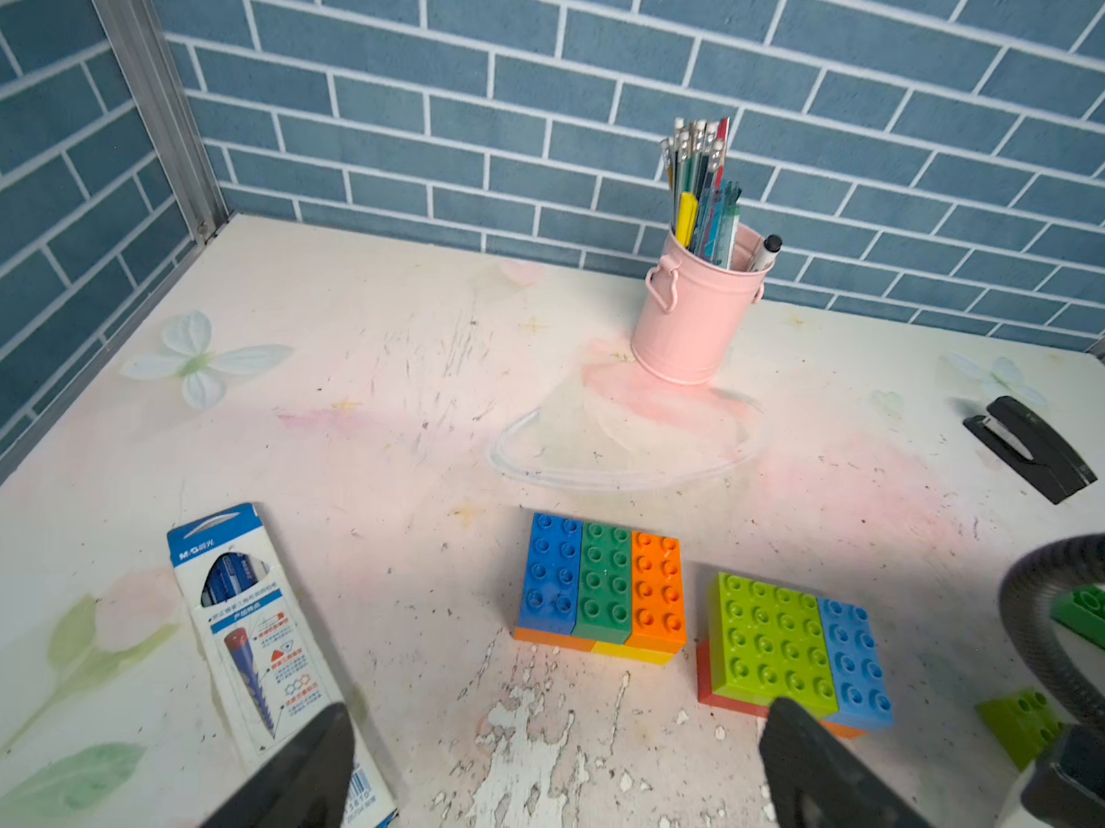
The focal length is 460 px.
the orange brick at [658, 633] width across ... 3 cm
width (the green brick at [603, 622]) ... 3 cm
